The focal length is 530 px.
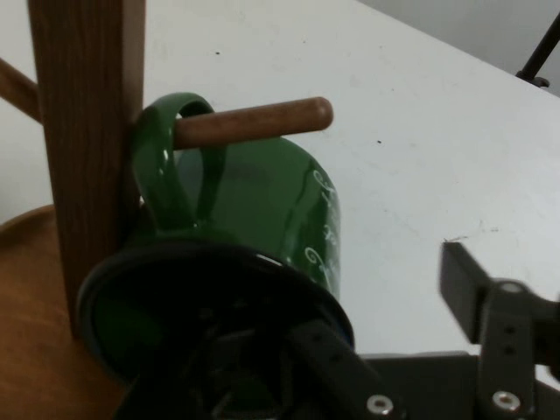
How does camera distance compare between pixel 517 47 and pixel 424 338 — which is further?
pixel 517 47

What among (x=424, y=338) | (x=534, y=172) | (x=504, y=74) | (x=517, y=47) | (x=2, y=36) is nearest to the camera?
(x=424, y=338)

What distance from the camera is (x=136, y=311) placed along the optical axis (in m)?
0.17

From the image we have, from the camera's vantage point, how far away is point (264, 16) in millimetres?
508

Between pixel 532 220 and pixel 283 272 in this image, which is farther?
pixel 532 220

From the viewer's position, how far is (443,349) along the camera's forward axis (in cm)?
30.9

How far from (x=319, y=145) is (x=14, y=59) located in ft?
0.75

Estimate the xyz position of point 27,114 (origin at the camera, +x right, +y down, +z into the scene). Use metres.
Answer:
(-0.076, -0.029, 0.161)

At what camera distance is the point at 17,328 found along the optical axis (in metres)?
0.24

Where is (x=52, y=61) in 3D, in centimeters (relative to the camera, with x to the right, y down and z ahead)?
(-5.8, -3.8, 13.6)

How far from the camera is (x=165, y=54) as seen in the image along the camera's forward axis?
432mm

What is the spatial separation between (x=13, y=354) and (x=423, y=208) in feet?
0.90

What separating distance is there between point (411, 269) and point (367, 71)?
0.725ft

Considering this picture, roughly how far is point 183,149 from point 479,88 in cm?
42.9

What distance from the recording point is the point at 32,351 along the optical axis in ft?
0.77

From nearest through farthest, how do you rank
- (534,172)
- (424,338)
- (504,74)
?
(424,338), (534,172), (504,74)

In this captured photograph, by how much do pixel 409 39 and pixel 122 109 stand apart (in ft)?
1.51

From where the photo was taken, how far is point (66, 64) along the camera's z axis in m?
0.14

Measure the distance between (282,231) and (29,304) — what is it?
150 millimetres

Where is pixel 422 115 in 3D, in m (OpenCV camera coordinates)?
(0.123, -0.082, 0.464)

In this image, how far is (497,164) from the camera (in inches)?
17.47

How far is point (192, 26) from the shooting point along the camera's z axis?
46.7cm

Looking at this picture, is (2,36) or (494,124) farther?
(494,124)
